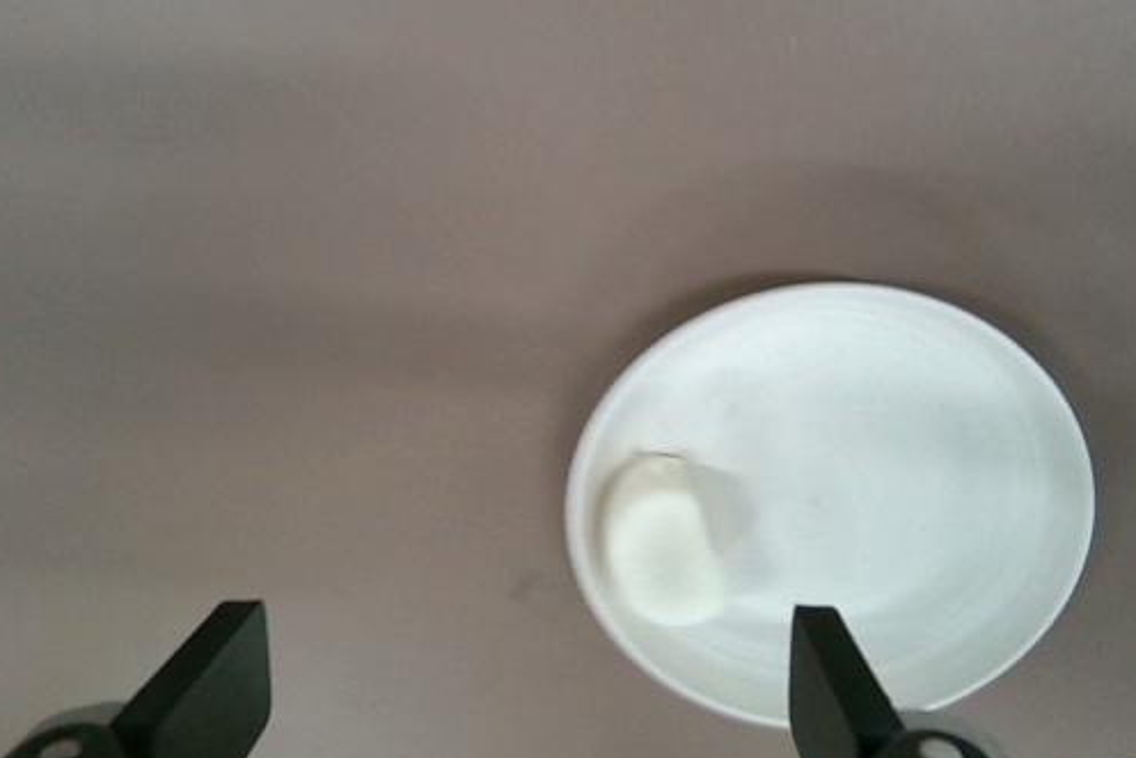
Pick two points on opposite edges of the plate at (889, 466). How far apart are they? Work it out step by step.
Actual size ~ 20.0 cm
Opposite edges: (566, 532), (1089, 469)
Size in pixels = sqrt((1089 - 566)**2 + (532 - 469)**2) = 527 px
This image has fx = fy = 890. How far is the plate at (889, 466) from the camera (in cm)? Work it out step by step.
Distance from the camera = focal length * actual size / size in pixels = 890 * 20.0 / 527 = 33.8 cm
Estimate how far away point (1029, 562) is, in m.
0.354
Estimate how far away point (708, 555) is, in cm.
34.0
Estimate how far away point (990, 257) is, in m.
0.324
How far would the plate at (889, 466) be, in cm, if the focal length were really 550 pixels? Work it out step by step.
Distance from the camera = focal length * actual size / size in pixels = 550 * 20.0 / 527 = 20.9 cm
